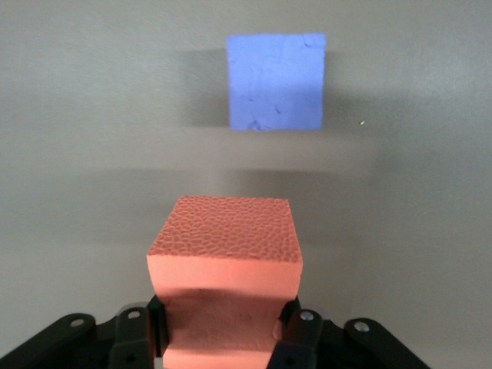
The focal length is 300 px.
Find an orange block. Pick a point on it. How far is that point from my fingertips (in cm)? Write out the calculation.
Where the fingertips would meet: at (229, 300), depth ≈ 16.4 cm
Orange block: at (224, 257), depth ≈ 11.4 cm
Ahead = object depth - fingertip depth = 11.4 - 16.4 = -5.0 cm
Right of the fingertips ≈ 0.1 cm
Down from the fingertips ≈ -3.6 cm
Distance = √(ahead² + right² + down²) = √((-5.0)² + 0.1² + (-3.6)²) = 6.2 cm
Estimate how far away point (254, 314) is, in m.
0.125
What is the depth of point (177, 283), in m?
0.119
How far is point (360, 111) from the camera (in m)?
0.251
